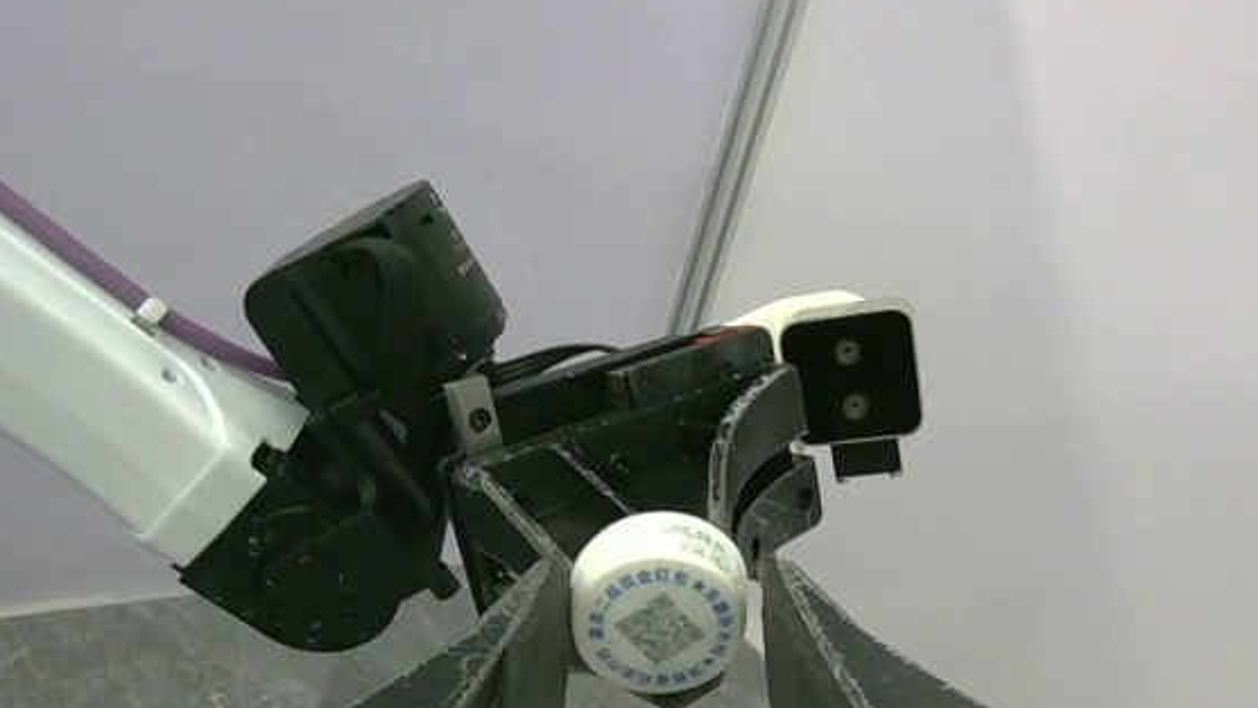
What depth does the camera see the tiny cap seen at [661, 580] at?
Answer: 14.1 cm
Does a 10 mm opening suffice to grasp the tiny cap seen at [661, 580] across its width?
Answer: Nope
